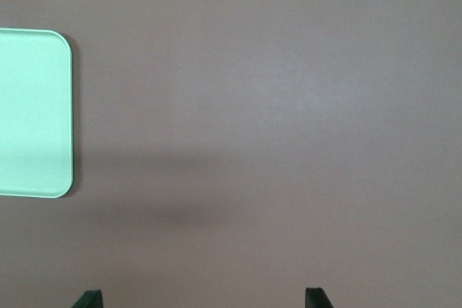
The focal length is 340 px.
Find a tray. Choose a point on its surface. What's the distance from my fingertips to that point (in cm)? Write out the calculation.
Where the fingertips would meet: at (204, 294), depth ≈ 16.4 cm
Tray: at (7, 146), depth ≈ 55.9 cm
Forward = object depth − fingertip depth = 55.9 − 16.4 = 39.5 cm
Right of the fingertips ≈ -35.1 cm
Down from the fingertips ≈ -9.8 cm
Total distance = √(forward² + right² + down²) = √(39.5² + (-35.1)² + (-9.8)²) = 53.7 cm
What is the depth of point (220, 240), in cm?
57.5
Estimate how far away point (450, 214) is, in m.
0.557
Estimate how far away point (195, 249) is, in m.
0.579
